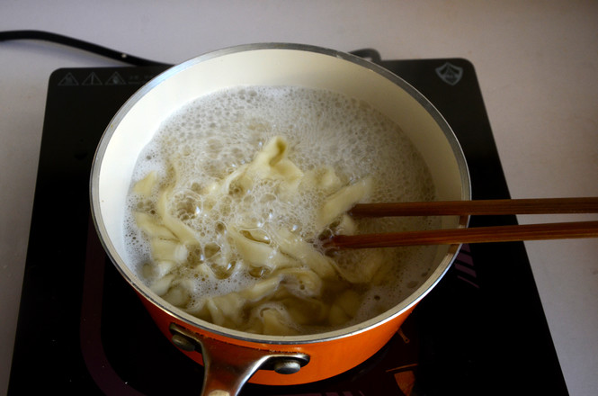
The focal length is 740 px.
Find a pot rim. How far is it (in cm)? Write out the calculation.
Location: (259, 337)
Endpoints: (92, 196), (467, 199)
Apparent span = sqrt((467 - 92)**2 + (199 - 196)**2) = 375 px
True span ~ 18.5 cm
Distance from the camera = focal length * true span / apparent span = 740 * 18.5 / 375 = 36.5 cm
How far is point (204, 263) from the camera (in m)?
0.438
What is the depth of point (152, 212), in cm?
45.7
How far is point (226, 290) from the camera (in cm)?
43.0
